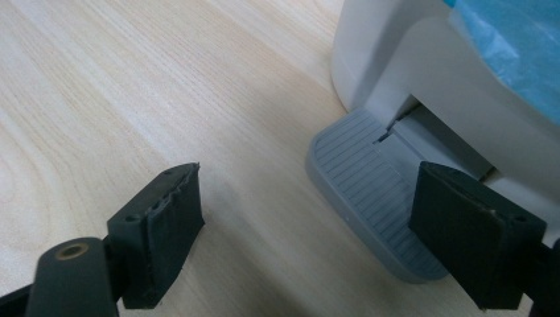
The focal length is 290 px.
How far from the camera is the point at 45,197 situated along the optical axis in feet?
0.340

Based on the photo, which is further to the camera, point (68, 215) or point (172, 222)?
point (68, 215)

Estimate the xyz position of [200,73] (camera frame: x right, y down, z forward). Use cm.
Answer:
(-3.9, -4.2, 14.2)

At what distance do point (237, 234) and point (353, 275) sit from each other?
45 millimetres

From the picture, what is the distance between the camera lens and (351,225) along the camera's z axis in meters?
0.111

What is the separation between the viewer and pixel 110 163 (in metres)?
0.113

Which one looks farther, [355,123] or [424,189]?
[355,123]

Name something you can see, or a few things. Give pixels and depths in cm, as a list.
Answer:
- grey pedal (369, 184): 11.2 cm

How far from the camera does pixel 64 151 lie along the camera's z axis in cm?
11.3

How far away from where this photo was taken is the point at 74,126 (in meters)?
0.119

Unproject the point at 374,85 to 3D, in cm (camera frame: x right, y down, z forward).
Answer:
(3.8, -2.9, 11.5)

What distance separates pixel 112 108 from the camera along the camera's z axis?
125 millimetres

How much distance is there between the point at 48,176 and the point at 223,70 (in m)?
0.087

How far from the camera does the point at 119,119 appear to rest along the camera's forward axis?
0.404 ft

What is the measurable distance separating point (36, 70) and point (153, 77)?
51 millimetres

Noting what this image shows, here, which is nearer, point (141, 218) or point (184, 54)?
point (141, 218)

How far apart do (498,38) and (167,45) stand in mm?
141

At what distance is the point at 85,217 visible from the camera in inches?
4.02
